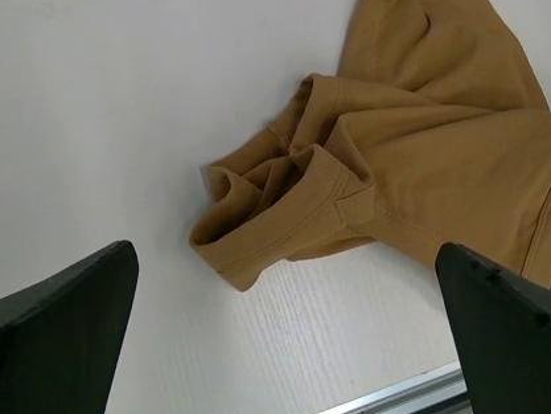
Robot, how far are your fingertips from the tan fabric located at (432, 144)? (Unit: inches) About 9.1 inches from the tan fabric located at (432, 144).
